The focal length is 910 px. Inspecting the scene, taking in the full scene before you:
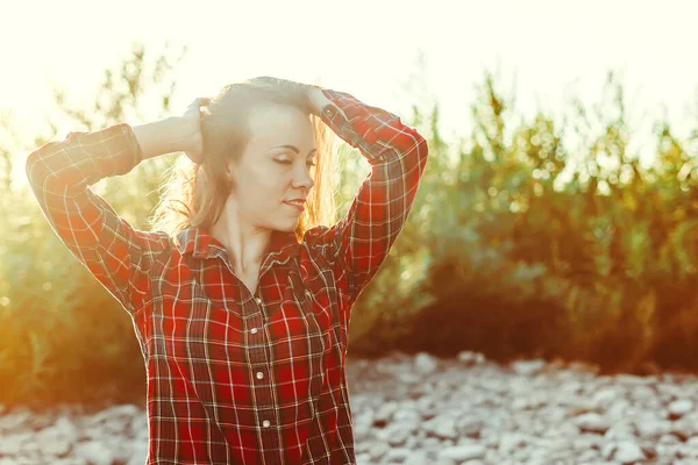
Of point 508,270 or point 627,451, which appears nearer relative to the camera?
point 627,451

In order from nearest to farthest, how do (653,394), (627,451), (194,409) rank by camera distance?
(194,409), (627,451), (653,394)

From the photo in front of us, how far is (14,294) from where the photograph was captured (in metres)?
4.56

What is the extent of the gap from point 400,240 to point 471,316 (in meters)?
0.64

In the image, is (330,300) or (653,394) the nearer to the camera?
(330,300)

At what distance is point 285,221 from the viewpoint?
2.01 m

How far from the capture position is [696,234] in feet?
17.7

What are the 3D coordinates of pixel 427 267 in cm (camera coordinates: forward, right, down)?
(539, 46, 21)

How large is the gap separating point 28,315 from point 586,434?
2.78 meters

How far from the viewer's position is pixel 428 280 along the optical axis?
217 inches

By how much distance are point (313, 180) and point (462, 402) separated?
3.01 m

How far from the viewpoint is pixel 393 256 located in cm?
549

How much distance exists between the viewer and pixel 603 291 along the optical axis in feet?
17.8

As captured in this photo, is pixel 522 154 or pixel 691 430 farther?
pixel 522 154

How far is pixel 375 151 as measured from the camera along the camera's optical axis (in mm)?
2080

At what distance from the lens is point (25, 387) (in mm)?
4586

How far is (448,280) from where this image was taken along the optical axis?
562 centimetres

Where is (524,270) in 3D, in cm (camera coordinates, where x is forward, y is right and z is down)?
(546, 105, 23)

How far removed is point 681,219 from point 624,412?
1.59 meters

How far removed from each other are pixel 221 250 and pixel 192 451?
440mm

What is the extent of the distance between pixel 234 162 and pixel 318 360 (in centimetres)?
49

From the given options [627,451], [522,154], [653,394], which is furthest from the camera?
[522,154]

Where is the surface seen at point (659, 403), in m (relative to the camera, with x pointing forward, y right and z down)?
(4.65, 1.58, 0.87)
